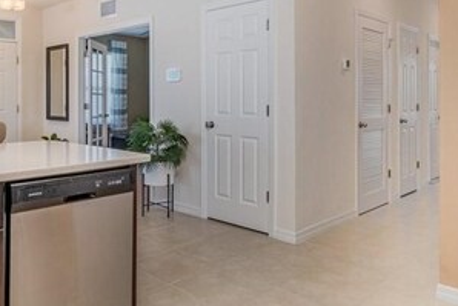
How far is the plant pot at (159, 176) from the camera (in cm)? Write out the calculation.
Endpoints: (143, 174), (175, 174)
Physical span ≈ 31.3 cm
Span in the image = 175 − 143 = 32 px
Focal length ≈ 430 px
Distance = focal length × physical span ÷ span in the image = 430 × 31.3 ÷ 32 = 420.6 cm
